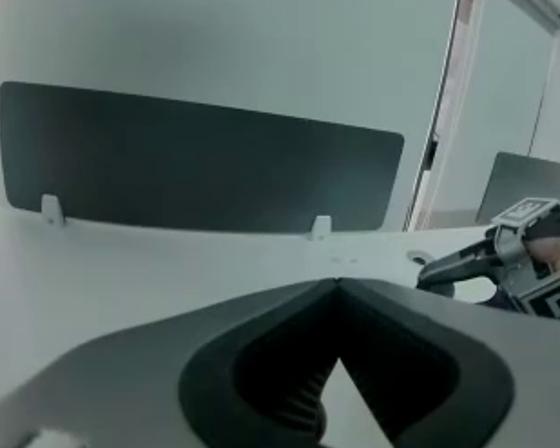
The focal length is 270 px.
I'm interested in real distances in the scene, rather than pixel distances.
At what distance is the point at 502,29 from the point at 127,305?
4.664 ft

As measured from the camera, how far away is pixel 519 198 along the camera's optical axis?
71.2cm

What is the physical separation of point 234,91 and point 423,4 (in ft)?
2.017

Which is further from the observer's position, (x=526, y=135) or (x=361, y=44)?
(x=526, y=135)

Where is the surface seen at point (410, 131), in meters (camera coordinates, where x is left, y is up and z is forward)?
(-0.403, 0.279, 0.748)

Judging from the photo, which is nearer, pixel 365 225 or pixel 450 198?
pixel 365 225

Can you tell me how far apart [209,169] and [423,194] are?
2.866 feet

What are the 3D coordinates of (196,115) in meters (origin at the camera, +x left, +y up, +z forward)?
(0.145, 0.174, 0.435)

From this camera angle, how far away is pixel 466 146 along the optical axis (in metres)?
0.890

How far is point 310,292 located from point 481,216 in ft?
2.763

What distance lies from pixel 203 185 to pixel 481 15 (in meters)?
1.096

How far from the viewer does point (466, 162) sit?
92.8cm

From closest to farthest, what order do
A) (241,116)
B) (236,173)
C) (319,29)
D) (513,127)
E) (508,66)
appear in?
(241,116)
(236,173)
(319,29)
(508,66)
(513,127)

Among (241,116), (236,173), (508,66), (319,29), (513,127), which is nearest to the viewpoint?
(241,116)

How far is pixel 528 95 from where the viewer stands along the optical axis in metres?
0.851

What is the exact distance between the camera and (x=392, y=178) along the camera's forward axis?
1.852 ft

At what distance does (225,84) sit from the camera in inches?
23.25

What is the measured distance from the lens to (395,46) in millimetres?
607

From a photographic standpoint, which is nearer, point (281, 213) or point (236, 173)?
point (236, 173)

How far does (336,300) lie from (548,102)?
166.5 cm

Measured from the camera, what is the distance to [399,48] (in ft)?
2.003

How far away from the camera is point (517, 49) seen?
726 mm

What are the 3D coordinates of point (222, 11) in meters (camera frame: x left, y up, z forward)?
(0.156, 0.463, 0.505)
